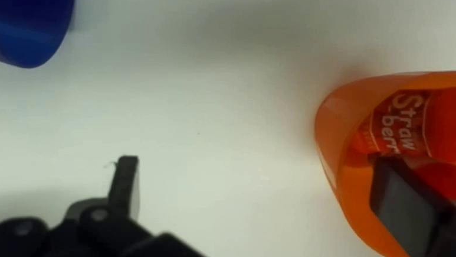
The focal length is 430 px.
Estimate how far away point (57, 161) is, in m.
0.251
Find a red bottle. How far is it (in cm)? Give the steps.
Position in the image: (455, 123)
Endpoints: (448, 88), (448, 160)
Apparent size = 160 - 88 = 72 px
True size ≈ 2.6 cm
Depth = focal length × true size / apparent size = 430 × 2.6 / 72 = 15.5 cm
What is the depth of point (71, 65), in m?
0.237
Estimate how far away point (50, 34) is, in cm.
21.9
